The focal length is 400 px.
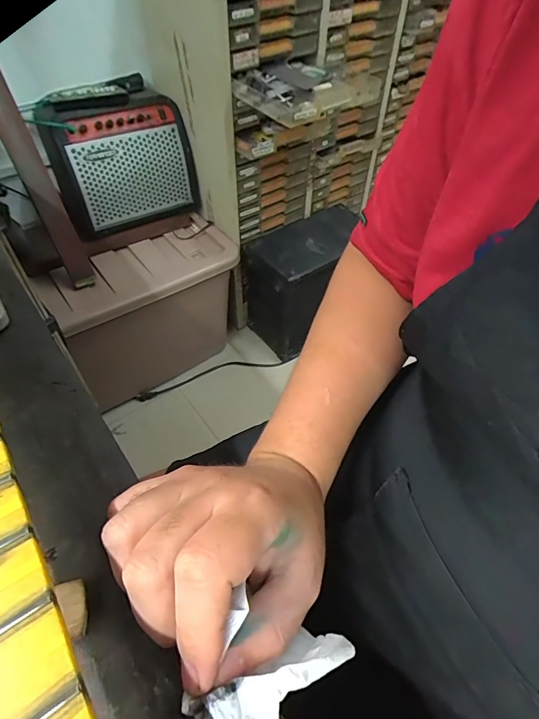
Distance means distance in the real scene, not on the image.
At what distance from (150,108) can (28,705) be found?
1.07 meters

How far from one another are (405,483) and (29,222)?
1.14 meters

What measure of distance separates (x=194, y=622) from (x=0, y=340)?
0.26m

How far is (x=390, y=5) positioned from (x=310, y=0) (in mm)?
246

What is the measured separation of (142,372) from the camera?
1.11m

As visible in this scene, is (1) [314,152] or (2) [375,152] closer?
(1) [314,152]

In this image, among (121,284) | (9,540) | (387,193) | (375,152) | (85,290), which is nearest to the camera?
(9,540)

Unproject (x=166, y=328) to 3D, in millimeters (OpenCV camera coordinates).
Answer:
(-266, -80, 1048)

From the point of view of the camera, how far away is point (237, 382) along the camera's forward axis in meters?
1.24

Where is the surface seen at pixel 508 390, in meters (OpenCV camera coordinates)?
(0.113, 0.015, 0.192)

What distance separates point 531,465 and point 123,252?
1.05 m

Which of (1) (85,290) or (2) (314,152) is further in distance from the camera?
(2) (314,152)

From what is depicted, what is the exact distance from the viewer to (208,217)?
3.683ft

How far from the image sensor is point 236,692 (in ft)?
0.53

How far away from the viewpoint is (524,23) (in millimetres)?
182

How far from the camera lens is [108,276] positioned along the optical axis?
3.365 feet

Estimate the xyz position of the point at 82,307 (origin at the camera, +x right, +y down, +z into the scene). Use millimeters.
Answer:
(-403, -111, 870)

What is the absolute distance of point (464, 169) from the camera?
0.22 meters

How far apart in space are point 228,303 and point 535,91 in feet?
3.37

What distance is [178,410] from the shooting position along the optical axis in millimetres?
1182

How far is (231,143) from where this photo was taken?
891 mm

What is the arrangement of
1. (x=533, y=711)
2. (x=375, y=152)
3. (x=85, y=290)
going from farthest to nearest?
(x=375, y=152) → (x=85, y=290) → (x=533, y=711)

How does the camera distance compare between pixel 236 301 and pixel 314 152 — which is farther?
pixel 236 301
